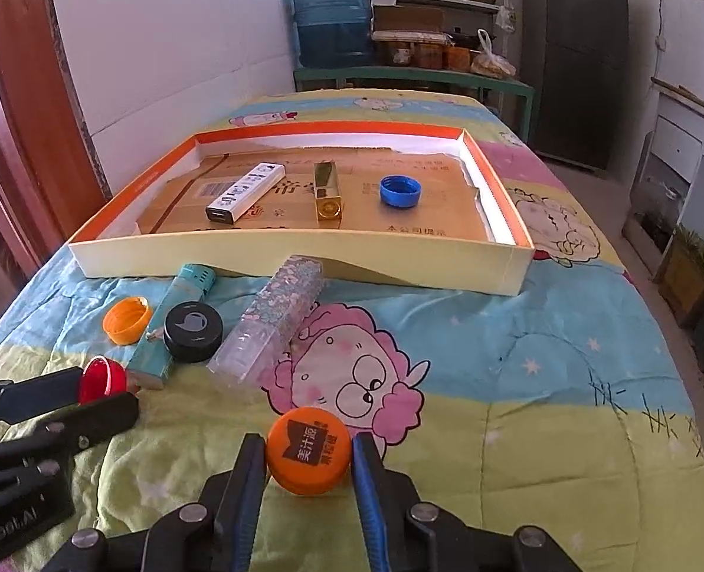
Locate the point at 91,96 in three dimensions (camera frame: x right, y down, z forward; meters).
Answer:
(-0.289, -0.244, 0.303)

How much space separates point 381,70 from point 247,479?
126.3cm

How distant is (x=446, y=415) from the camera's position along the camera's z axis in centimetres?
13.9

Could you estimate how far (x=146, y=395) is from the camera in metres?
0.145

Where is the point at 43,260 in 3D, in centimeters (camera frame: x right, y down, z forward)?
(-36.5, -5.1, 31.9)

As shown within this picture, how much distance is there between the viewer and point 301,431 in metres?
0.112

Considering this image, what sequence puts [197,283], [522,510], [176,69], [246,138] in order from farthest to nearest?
[176,69] > [246,138] > [197,283] > [522,510]

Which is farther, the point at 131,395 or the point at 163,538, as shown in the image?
the point at 131,395

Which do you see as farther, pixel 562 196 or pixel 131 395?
pixel 562 196

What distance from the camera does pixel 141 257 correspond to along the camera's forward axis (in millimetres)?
204

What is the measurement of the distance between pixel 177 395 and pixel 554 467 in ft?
0.555

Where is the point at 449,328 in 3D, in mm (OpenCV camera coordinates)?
(49, 20, 176)

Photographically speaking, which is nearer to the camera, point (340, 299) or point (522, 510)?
point (522, 510)

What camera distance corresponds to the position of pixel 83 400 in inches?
5.30

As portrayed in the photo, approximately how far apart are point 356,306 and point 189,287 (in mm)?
94

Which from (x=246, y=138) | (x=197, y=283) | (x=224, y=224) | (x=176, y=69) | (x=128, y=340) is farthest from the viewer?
(x=176, y=69)

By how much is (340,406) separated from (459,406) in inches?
2.00

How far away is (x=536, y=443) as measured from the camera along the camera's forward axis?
0.128 metres

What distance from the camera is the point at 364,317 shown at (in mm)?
179

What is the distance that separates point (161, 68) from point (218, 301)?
46.7 cm

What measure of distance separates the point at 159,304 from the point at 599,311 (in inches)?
10.58

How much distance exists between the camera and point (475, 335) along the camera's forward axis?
0.567 feet

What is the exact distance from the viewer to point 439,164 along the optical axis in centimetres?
33.4
